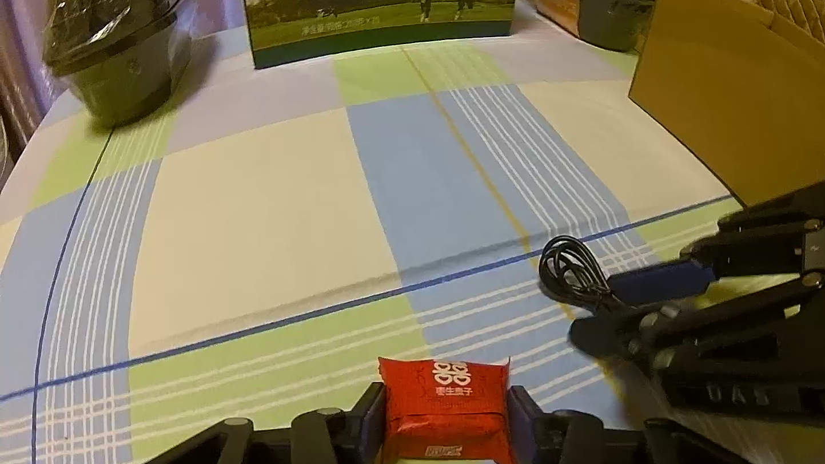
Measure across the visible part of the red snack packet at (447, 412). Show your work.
Actual size ≈ 3.5 cm
Endpoints: (446, 459), (449, 361)
Size in pixels = √((449 − 446)² + (459 − 361)²) = 98 px
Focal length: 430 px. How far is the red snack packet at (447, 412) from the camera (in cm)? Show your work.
Depth = focal length × actual size / size in pixels = 430 × 3.5 / 98 = 15.4 cm
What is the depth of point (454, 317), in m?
0.198
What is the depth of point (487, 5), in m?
0.374
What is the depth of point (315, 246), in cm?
21.7
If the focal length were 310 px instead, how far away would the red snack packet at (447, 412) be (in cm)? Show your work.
Depth = focal length × actual size / size in pixels = 310 × 3.5 / 98 = 11.1 cm
